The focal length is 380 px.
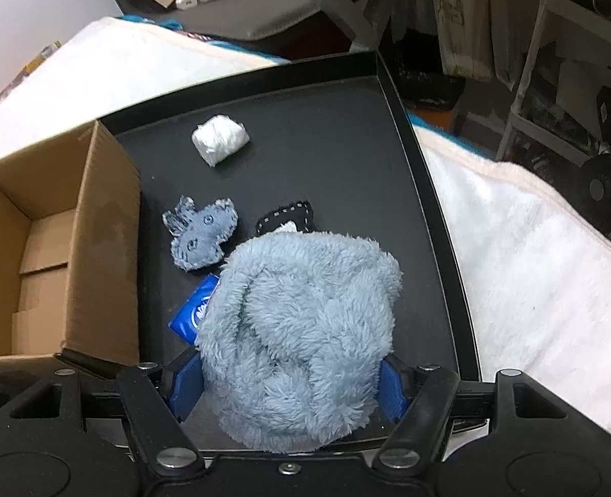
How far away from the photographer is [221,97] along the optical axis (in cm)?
38.7

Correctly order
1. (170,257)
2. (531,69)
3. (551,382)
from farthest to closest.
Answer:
(531,69) > (170,257) > (551,382)

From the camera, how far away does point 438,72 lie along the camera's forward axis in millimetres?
659

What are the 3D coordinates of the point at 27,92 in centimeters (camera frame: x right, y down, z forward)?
(-55.0, -31.9, 55.8)

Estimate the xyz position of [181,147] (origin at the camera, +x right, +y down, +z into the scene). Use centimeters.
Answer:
(-13.0, -10.7, 37.5)

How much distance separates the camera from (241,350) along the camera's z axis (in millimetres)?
120

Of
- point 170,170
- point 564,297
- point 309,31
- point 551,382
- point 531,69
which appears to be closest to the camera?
point 551,382

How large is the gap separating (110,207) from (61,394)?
0.733 feet

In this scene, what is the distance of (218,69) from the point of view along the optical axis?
42.9 cm

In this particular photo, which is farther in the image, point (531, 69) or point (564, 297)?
point (531, 69)

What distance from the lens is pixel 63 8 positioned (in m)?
1.156

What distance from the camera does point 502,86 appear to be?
2.065 ft

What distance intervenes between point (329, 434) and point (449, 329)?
174 mm

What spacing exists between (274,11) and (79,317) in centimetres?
58.1

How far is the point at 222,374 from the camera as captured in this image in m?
0.117

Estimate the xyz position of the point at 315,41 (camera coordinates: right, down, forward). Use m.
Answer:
(0.023, -0.390, 0.638)

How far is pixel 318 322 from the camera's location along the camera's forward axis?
0.388ft

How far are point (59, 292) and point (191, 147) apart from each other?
0.648ft

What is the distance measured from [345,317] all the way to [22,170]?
1.122ft

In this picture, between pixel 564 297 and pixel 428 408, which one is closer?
pixel 428 408

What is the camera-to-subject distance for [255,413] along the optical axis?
114mm

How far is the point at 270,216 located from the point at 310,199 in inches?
1.67

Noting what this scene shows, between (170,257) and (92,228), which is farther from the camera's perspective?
(170,257)
